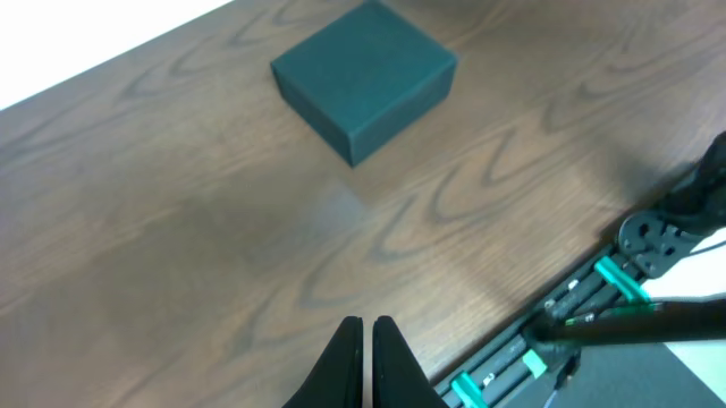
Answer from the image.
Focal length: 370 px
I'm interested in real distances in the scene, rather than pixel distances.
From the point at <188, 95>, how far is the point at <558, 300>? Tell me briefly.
Roughly 63.7 cm in a straight line.

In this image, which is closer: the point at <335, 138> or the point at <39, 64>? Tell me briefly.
The closer one is the point at <335, 138>.

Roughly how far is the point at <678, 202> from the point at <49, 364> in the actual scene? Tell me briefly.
81.0 cm

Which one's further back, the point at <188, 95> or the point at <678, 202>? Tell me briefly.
The point at <188, 95> is more distant.

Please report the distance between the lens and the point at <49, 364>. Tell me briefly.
45.7 cm or so.

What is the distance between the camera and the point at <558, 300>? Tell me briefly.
It's about 45.1 cm away.

